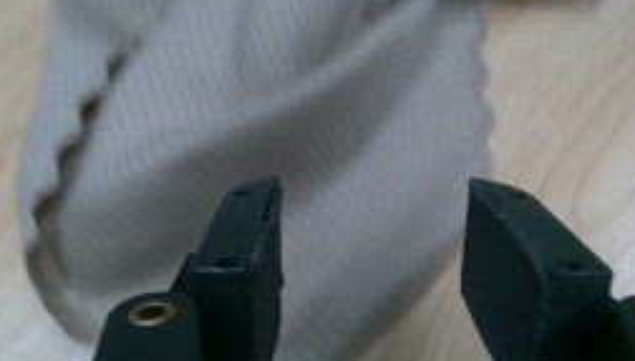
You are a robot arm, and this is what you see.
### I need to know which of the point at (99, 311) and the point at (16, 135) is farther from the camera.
the point at (16, 135)

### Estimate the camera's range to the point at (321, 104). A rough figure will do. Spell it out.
fourteen centimetres

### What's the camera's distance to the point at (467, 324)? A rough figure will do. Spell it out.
twelve centimetres

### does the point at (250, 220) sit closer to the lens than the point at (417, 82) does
yes

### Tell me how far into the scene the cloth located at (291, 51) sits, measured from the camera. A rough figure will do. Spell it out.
fourteen centimetres

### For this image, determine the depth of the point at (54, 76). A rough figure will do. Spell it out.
sixteen centimetres

